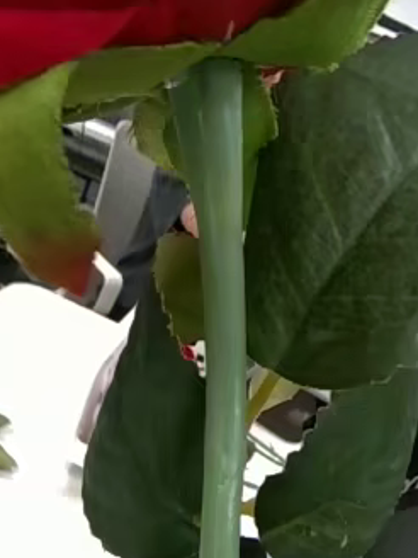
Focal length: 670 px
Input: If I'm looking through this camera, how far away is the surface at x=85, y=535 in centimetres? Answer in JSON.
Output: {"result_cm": 66.1}
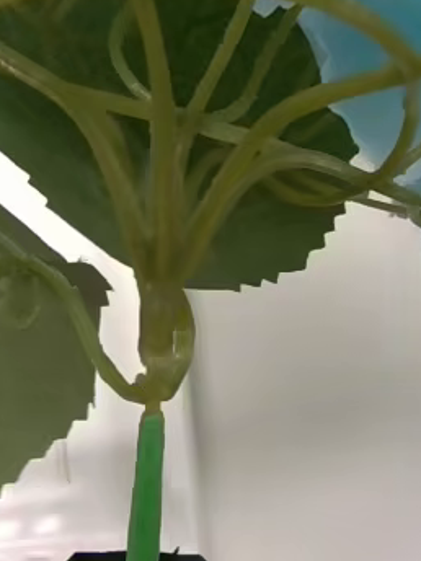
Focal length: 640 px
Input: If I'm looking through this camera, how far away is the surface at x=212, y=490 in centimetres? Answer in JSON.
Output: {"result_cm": 37.7}
